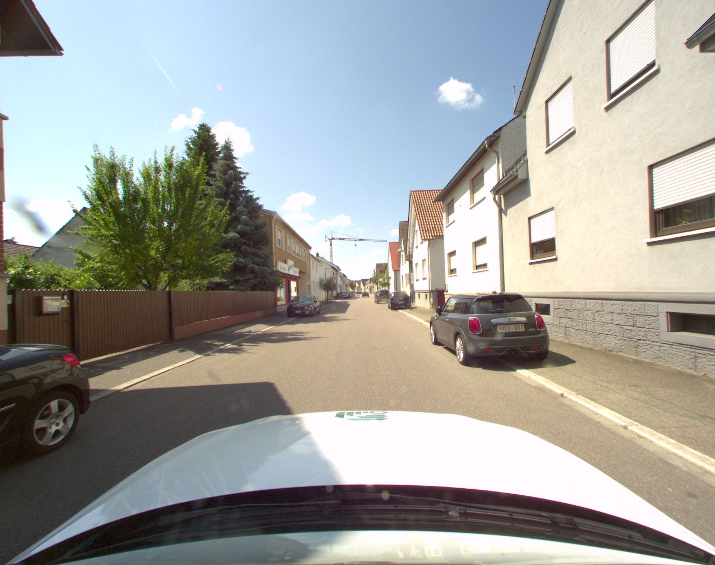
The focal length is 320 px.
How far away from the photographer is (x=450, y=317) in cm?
719

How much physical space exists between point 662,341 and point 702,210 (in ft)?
7.25

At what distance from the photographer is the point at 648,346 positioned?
5854 mm

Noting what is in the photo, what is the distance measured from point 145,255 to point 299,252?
26.2m

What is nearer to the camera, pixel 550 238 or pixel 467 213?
pixel 550 238

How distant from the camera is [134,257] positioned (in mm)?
11322

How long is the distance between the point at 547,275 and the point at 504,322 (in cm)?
384

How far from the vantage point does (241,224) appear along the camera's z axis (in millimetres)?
18180

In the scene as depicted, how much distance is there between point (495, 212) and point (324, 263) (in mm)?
53589

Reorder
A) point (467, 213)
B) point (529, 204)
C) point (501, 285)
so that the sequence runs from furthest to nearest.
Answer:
point (467, 213) > point (501, 285) > point (529, 204)

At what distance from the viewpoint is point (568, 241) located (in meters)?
8.01

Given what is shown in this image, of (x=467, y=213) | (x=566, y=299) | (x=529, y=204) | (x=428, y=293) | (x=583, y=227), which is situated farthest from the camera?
(x=428, y=293)

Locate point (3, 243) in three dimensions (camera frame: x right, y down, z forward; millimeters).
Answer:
(-6278, -677, 5713)

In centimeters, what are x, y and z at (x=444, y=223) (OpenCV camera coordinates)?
(516, -352, 1953)

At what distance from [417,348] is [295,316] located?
1446cm

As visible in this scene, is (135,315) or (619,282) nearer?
(619,282)

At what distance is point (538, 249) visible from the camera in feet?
32.4

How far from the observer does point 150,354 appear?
8.44 meters

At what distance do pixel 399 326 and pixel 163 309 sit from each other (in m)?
8.70

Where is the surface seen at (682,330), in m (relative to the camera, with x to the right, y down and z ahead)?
(5.49, 0.80, 5.46)

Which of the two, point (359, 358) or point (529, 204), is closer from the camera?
point (359, 358)

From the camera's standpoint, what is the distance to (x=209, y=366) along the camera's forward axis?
23.3ft

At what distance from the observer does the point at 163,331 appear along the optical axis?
10.5 metres
